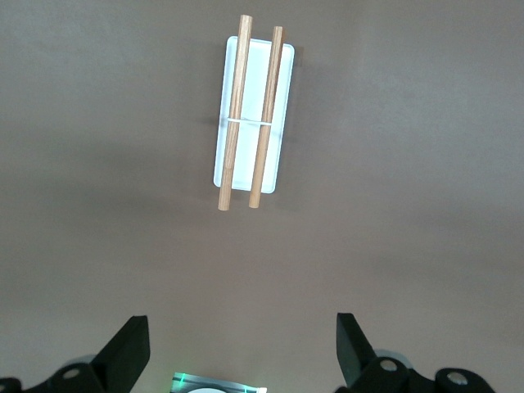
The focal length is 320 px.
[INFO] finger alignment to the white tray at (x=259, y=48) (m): right: 0.00, then up: 0.27
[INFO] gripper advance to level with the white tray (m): 0.35
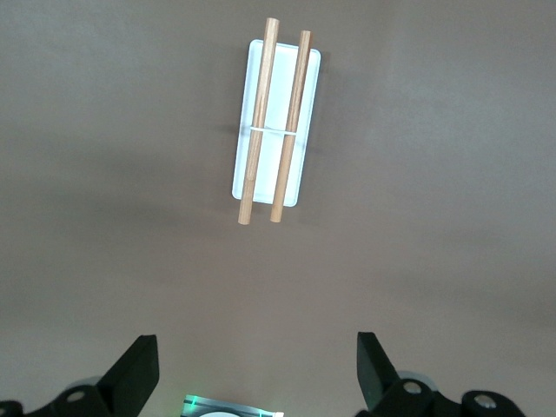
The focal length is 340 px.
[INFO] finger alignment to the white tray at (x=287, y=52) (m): right: 0.02, then up: 0.27
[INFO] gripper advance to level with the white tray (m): 0.35
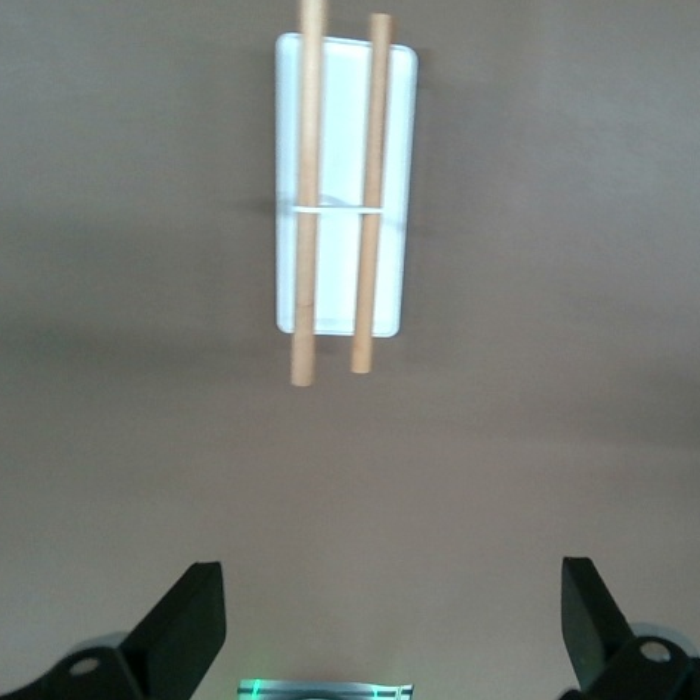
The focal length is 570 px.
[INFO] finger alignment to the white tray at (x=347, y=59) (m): left: 0.06, then up: 0.27
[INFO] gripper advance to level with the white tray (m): 0.31
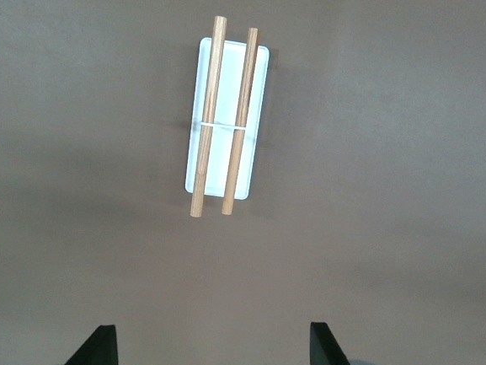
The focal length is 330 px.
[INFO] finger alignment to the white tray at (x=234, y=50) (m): right: 0.01, then up: 0.27
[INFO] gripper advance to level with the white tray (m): 0.35
